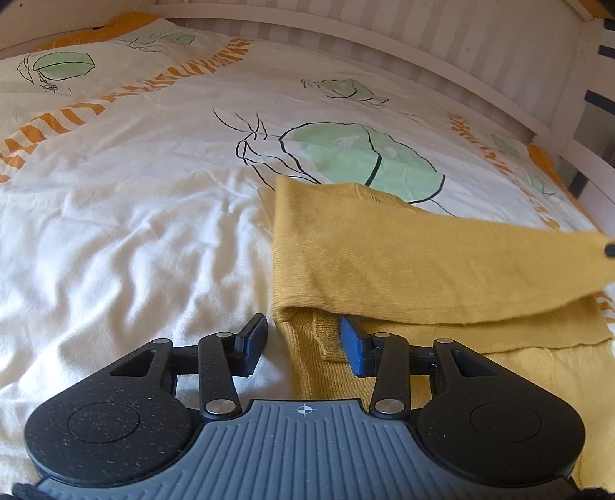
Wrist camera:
Give me the range from the camera to the surface at (209, 323). A rough figure will do. Tell me briefly. The camera is 134 millimetres from the surface at (209, 323).
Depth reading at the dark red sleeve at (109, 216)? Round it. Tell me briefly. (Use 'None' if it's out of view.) None
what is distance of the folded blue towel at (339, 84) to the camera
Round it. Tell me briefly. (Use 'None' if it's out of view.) None
Depth of the mustard-yellow knitted sweater at (423, 269) from the viewer? A rough figure will do. Tell me briefly. (Use 'None' if it's out of view.) Approximately 189 millimetres.
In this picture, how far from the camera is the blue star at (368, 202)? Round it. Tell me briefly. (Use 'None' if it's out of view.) None
